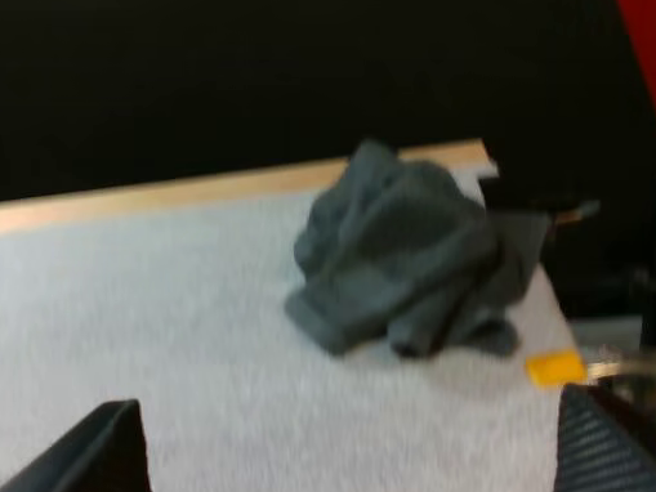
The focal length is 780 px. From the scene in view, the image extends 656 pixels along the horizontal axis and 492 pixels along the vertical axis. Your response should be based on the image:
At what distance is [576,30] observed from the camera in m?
1.042

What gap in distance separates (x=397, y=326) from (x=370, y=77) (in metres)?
0.606

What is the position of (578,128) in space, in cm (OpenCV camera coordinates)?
(33.1, -15.6, 106.1)

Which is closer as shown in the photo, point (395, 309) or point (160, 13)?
point (395, 309)

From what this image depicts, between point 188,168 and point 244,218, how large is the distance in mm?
413

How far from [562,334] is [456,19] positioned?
24.63 inches

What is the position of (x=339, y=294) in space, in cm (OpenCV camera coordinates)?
(0.8, 3.4, 55.6)

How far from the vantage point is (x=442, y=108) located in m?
1.054

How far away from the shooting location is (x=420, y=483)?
44.1cm

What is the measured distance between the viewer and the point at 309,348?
543 millimetres

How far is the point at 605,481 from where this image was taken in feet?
0.333

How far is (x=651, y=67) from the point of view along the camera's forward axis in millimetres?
1121

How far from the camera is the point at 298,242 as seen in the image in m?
0.622

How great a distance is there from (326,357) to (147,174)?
2.082 ft

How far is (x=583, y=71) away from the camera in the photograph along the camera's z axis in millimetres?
1050

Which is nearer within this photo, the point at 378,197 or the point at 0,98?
the point at 378,197

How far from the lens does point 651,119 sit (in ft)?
3.473

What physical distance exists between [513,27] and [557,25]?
0.056 meters

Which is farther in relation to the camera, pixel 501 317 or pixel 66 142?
pixel 66 142

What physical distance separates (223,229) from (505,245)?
0.811 ft

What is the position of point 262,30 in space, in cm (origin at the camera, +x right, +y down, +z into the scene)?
(-8.8, -28.9, 106.6)
